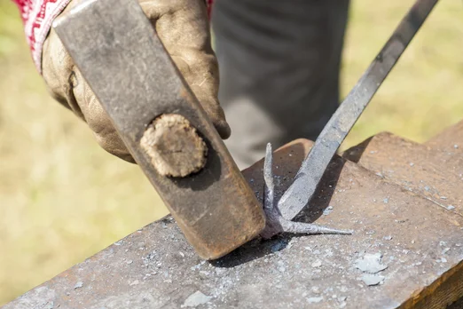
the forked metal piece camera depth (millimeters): 522
